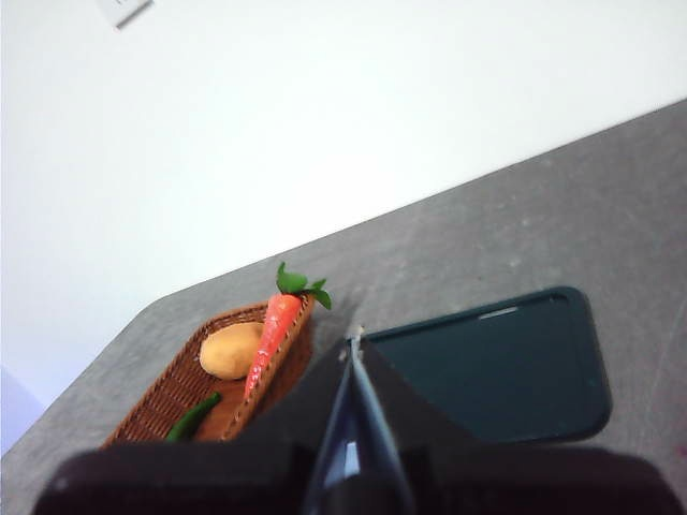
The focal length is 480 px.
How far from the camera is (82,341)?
1.16m

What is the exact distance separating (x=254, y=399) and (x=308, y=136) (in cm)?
48.1

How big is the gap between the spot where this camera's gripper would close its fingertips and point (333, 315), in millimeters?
512

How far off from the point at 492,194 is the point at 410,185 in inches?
6.08

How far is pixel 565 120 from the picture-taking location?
0.70 m

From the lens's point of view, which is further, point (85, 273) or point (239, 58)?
point (85, 273)

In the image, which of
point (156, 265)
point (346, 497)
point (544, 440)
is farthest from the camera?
point (156, 265)

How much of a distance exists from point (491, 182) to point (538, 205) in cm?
13.6

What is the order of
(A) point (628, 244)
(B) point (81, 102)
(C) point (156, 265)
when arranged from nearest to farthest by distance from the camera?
1. (A) point (628, 244)
2. (B) point (81, 102)
3. (C) point (156, 265)

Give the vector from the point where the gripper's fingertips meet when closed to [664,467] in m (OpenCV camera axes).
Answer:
(0.184, 0.095, 0.162)

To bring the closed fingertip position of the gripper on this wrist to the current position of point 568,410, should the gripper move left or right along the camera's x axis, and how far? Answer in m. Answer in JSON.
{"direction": "right", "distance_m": 0.152}

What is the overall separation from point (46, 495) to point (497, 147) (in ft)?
2.49

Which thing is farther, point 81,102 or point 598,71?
point 81,102

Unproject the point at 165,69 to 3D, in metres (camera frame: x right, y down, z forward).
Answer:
(-0.303, -0.304, 0.791)

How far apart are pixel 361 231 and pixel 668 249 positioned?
476 mm

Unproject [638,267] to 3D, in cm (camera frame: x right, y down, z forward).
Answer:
(25.4, 1.0, 43.2)

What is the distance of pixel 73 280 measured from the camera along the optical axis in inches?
42.04

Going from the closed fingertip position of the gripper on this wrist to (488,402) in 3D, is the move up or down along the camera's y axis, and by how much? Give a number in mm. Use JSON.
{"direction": "down", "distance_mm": 87}

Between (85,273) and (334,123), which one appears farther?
(85,273)

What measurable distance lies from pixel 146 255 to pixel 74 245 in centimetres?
15.9

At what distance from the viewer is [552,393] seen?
1.190ft

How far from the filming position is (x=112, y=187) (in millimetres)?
928

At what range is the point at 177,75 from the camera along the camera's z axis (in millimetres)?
793

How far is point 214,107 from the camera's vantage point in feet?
2.65

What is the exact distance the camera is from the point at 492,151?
745 millimetres

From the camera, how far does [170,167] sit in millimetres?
882

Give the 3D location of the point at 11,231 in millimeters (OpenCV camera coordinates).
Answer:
(-720, -52, 1026)
